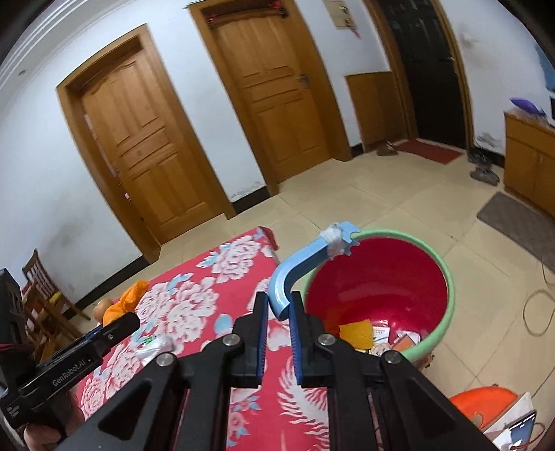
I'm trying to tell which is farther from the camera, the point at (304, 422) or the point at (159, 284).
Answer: point at (159, 284)
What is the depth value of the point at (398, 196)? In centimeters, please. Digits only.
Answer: 135.3
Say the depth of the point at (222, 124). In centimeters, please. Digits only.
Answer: 163.3
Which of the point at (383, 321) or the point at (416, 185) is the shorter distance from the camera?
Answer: point at (383, 321)
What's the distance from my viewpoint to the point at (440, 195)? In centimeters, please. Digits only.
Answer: 119.5
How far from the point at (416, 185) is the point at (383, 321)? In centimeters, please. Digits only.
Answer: 135.0
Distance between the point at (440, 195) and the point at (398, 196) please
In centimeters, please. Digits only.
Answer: 31.6
